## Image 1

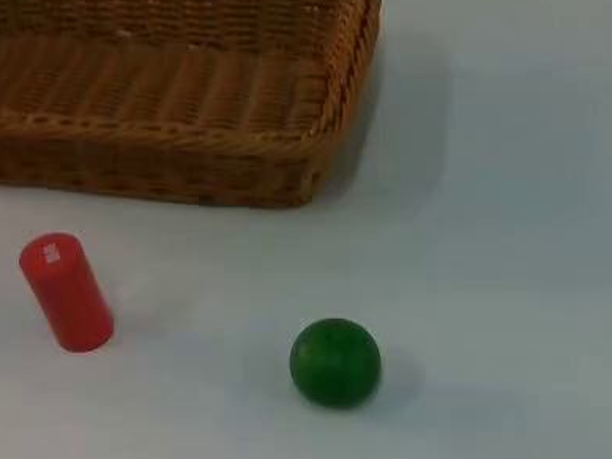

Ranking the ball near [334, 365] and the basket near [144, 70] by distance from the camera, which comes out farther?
The basket
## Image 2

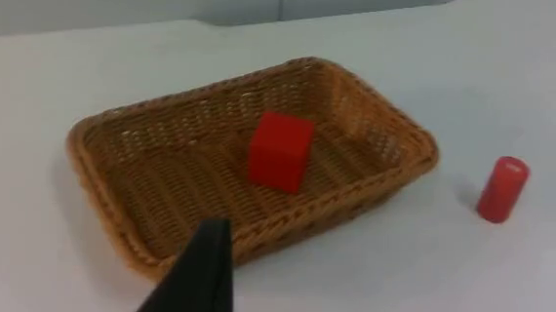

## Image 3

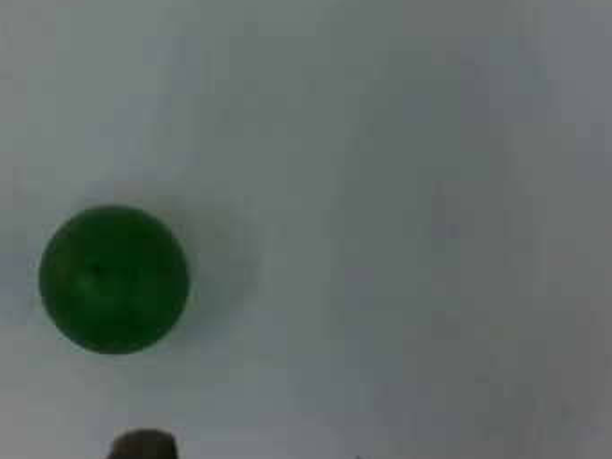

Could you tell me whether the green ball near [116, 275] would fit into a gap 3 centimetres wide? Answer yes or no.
No
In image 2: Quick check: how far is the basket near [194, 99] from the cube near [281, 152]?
11.3 centimetres
